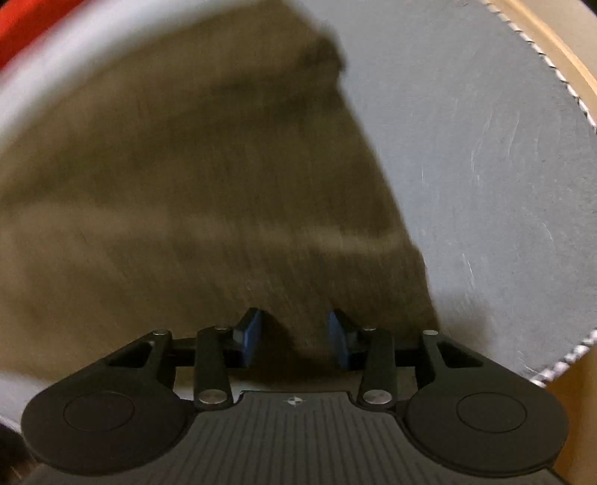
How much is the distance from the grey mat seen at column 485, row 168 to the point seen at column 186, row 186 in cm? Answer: 24.7 cm
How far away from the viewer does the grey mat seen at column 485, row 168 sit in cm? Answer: 19.5 cm
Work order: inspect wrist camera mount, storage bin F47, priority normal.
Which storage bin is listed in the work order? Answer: Bin F47
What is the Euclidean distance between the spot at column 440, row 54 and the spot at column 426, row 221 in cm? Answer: 23.4 cm
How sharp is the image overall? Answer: Somewhat blurry, especially toward the upper left
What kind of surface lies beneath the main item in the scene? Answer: A grey surface with a patterned edge
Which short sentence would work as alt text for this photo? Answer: A black two-fingered gripper hovers near a piece of brown fabric.
